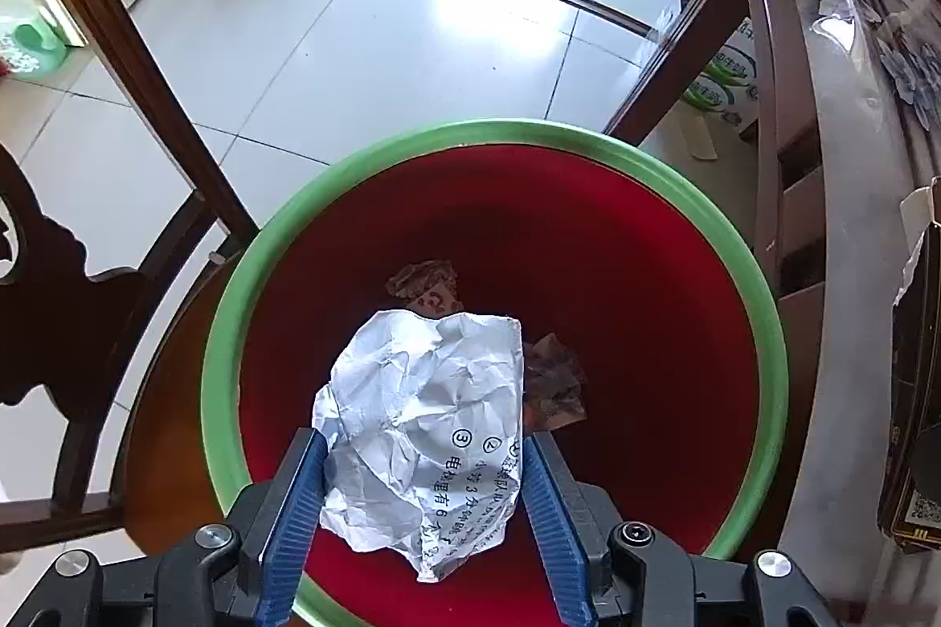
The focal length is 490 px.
width of the crumpled white paper (millimetres)? Number only.
=> 43
depth from camera for the crumpled white paper
Answer in millimetres. Number only.
=> 102
